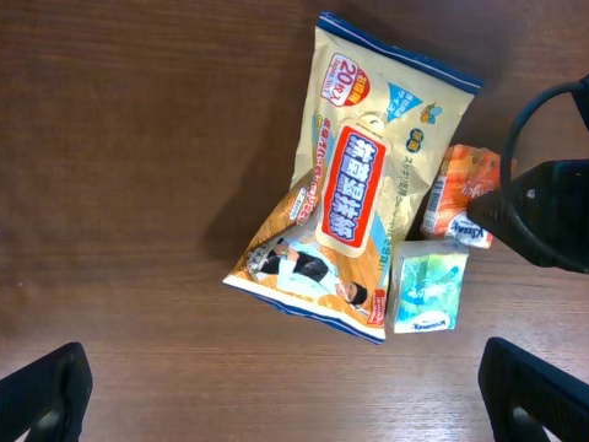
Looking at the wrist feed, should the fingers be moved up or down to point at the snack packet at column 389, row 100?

Up from the camera's view.

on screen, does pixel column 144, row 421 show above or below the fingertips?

Pixel column 144, row 421 appears below the fingertips in the image.

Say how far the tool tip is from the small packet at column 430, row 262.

231 mm from the fingertips.

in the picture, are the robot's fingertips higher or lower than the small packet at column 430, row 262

The robot's fingertips are lower in the picture.

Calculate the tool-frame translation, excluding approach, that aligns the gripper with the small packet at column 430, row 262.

Move 107 mm right and 87 mm down.

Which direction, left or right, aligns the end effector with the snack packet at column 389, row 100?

Right, judging by the image.

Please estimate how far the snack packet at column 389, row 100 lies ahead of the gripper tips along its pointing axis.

240 mm or so.

